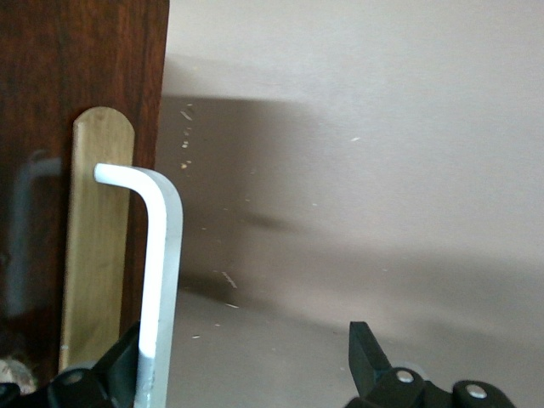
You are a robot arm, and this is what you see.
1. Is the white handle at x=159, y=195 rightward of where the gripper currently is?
No
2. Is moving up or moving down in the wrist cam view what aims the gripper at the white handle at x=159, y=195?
Up
